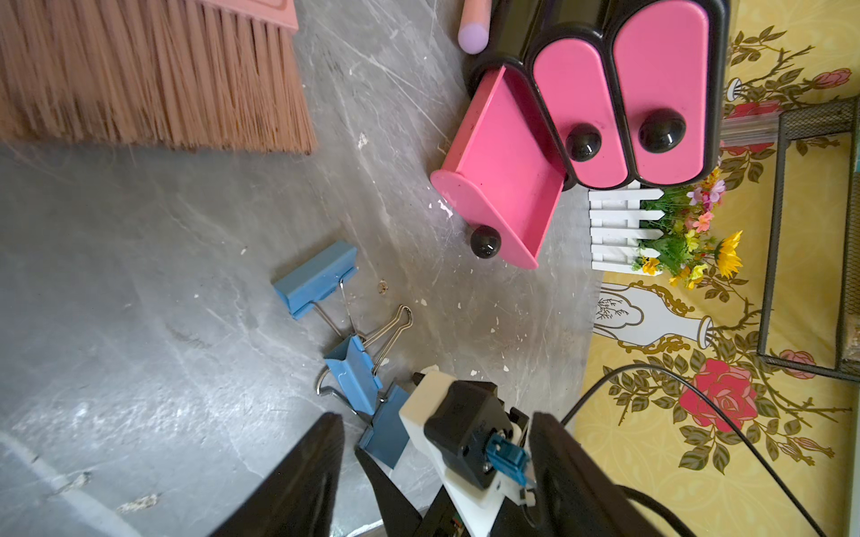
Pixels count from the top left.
- Give me the side offset to the drawer at (507, 154), measured from the fingertips. Roughly is fine.
- 3in right
- Across and up/down, how far is the brush at (154, 74) from where the TCP is pointing? Roughly is fine.
- 5in left, then 4in up
- In the direction the fingers point, how far is the drawer at (507, 154) ahead of the jaws? Roughly is fine.
- ~11in
- Report the depth value at the brush at (154, 74). Roughly is fine.
- ~5in
